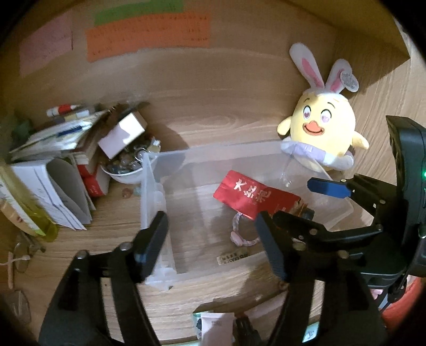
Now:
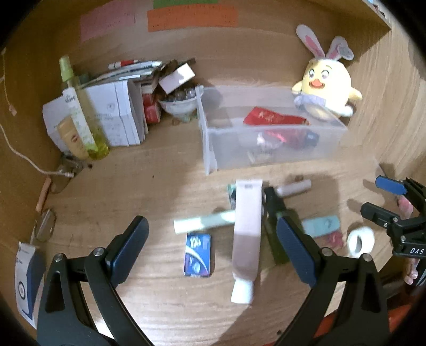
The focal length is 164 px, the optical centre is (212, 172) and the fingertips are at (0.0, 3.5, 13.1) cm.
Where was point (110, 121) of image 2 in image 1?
[47, 205]
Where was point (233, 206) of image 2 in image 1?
[200, 335]
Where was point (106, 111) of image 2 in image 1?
[39, 194]
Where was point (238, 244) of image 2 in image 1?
out of view
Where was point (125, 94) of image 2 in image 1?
[48, 181]
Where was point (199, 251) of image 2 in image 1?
out of view
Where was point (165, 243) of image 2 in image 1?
out of view
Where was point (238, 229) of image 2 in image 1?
out of view
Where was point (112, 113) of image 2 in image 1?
[45, 199]
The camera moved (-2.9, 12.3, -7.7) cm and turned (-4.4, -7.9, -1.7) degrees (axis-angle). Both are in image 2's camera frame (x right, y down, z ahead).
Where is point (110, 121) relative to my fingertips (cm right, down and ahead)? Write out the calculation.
Same point in image 1: (47, 205)
Lens distortion: too large to triangulate
Depth by eye ≈ 25.2 cm
Right of the camera ≈ -19.1 cm
Down from the camera ≈ -9.5 cm
From the fingertips = (right, down, depth) − fingertips = (-19.1, -9.5, 25.2) − (0.0, 3.5, 13.1) = (-19.1, -13.0, 12.1) cm
If I closed now, would that point be between the fingertips? no
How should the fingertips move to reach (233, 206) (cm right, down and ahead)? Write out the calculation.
Same point in image 1: (200, 335)
Lens distortion: too large to triangulate
Depth by eye ≈ 19.9 cm
Right of the camera = (x − centre x) × depth / focal length = (233 − 212) × 19.9 / 164 = 2.5 cm
Down from the camera = (y − centre y) × depth / focal length = (206 − 172) × 19.9 / 164 = 4.1 cm
From the fingertips = (right, down, depth) − fingertips = (2.5, 4.1, 19.9) − (0.0, 3.5, 13.1) = (2.5, 0.6, 6.8) cm
If I closed now, would that point be between the fingertips? no
